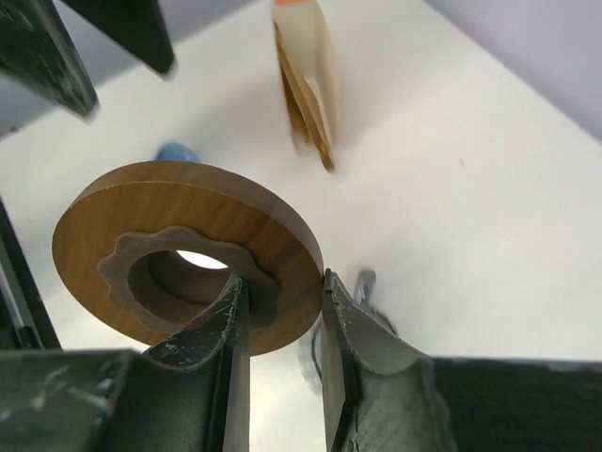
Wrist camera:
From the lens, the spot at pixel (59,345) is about 431 mm away.
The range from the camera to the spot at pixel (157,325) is 150 mm.
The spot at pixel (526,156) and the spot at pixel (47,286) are 635 mm apart.
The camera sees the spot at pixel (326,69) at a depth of 443 mm.
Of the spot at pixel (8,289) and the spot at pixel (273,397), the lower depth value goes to the spot at pixel (273,397).
